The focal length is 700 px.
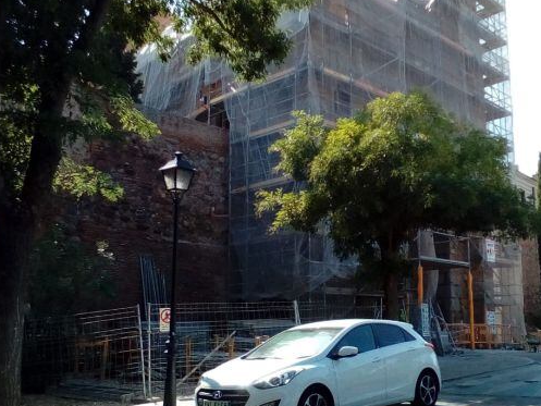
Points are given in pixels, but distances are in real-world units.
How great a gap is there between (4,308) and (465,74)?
2393 centimetres

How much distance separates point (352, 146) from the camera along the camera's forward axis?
16728 millimetres

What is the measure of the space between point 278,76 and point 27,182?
1555 centimetres

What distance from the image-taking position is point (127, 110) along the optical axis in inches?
458

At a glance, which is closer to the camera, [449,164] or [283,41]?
[283,41]

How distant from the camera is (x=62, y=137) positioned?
9632mm

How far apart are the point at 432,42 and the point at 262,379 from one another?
22.0m

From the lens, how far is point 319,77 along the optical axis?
77.4 ft

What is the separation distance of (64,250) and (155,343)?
4.24m

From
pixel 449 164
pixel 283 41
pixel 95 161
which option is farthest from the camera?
pixel 95 161

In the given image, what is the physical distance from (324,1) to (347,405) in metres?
18.4

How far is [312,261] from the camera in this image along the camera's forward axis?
22.4 m

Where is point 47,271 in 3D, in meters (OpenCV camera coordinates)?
(-5.30, 1.64, 17.19)

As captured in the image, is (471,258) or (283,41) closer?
(283,41)

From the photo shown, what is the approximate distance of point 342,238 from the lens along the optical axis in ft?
57.9

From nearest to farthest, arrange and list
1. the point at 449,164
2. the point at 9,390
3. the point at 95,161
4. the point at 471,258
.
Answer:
the point at 9,390
the point at 449,164
the point at 95,161
the point at 471,258

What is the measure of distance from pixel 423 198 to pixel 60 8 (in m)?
9.08

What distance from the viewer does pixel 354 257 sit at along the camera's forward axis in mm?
23226

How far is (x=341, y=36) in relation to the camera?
24.8 m

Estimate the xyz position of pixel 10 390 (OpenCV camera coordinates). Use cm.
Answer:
(-329, 238, 919)

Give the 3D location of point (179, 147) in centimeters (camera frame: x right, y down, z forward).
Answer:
(-326, -199, 2546)

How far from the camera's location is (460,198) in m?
16.1

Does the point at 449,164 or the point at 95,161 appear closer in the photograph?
the point at 449,164
